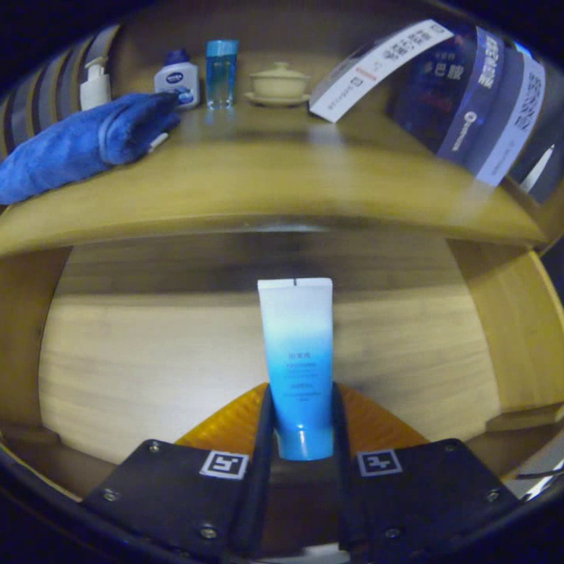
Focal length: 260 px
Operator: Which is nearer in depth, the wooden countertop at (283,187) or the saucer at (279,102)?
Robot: The wooden countertop, it seems.
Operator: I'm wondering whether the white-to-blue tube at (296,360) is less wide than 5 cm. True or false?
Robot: True.
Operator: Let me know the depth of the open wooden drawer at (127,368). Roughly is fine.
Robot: 17 cm from the camera.
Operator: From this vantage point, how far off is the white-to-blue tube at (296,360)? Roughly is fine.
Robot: 12 cm from the camera.
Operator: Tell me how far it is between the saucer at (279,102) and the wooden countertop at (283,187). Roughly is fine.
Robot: Estimated: 22 cm.
